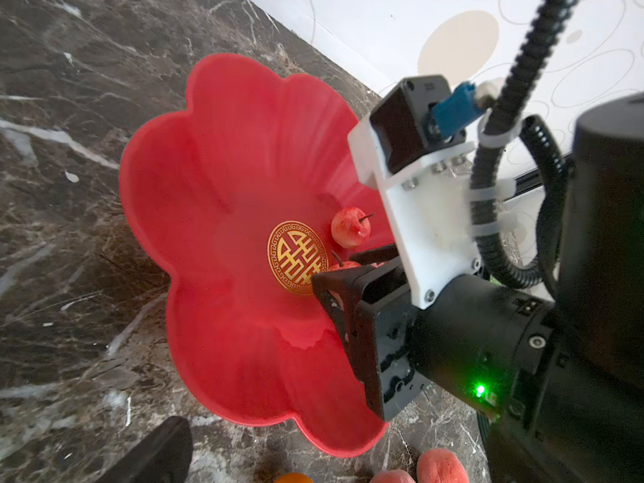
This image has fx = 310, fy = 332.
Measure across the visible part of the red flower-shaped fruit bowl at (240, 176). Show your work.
Real span: about 22.0 cm
Edge pixels: (208, 57), (327, 452)
Apparent span = sqrt((327 - 208)^2 + (452 - 57)^2) = 413 px
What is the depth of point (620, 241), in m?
0.073
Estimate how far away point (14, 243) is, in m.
0.141
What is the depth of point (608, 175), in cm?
7.1
